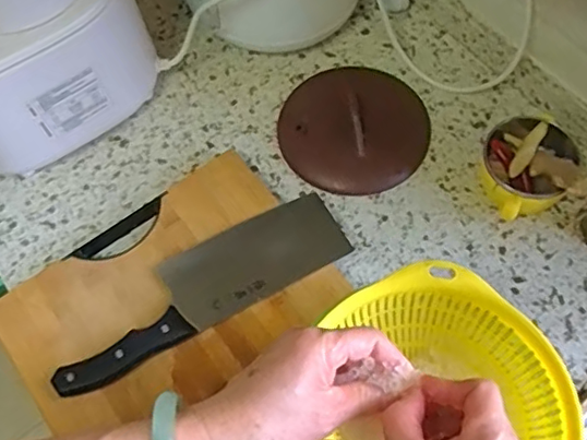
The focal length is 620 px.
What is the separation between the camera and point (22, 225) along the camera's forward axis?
2.215 feet

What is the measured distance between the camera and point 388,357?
38.8 cm

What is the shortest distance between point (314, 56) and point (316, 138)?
0.426 feet

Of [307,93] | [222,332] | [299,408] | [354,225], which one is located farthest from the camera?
[307,93]

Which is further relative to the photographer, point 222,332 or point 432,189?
point 432,189

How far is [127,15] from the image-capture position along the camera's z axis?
63.0 centimetres

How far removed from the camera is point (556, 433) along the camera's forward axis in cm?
46.9

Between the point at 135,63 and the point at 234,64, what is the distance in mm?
124

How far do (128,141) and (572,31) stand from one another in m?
0.493

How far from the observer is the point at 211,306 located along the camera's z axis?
0.589m

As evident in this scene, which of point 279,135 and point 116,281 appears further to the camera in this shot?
point 279,135

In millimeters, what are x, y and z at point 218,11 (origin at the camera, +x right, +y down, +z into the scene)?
(-82, -229, 681)

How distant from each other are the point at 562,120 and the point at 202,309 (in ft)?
1.467

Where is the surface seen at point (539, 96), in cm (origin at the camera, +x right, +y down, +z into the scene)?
(27.4, -13.7, 67.9)

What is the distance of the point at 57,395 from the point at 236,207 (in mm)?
240

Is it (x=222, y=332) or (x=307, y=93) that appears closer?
(x=222, y=332)

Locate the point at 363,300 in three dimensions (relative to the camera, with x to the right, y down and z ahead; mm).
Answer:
(57, 65, 503)

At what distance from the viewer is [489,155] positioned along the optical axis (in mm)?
650

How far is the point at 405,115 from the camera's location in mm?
700

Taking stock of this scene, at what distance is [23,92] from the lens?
1.957 feet

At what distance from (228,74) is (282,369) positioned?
476mm

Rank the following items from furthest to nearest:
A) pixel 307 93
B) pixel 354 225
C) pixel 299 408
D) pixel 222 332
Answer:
pixel 307 93 > pixel 354 225 > pixel 222 332 > pixel 299 408

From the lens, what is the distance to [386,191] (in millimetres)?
669
